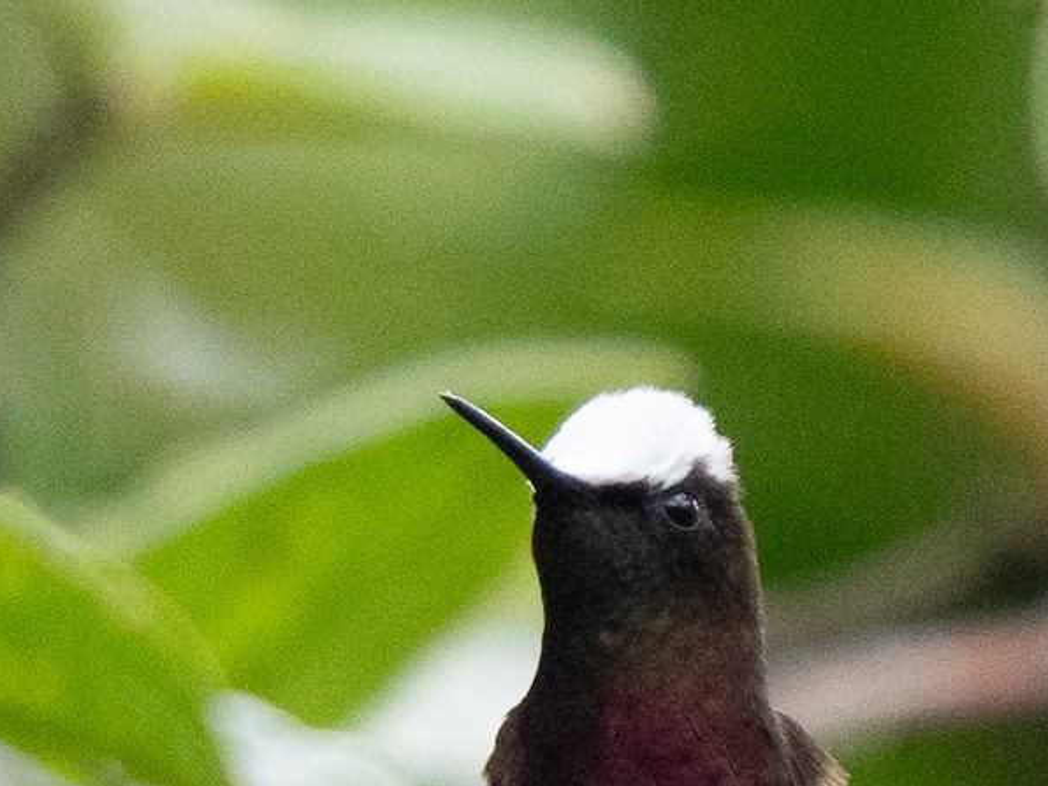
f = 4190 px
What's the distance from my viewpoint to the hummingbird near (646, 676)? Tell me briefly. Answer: Roughly 34.9 cm.
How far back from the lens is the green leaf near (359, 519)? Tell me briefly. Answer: Close to 35.5 cm.
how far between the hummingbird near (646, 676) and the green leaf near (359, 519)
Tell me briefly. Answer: 2.8 cm or so.
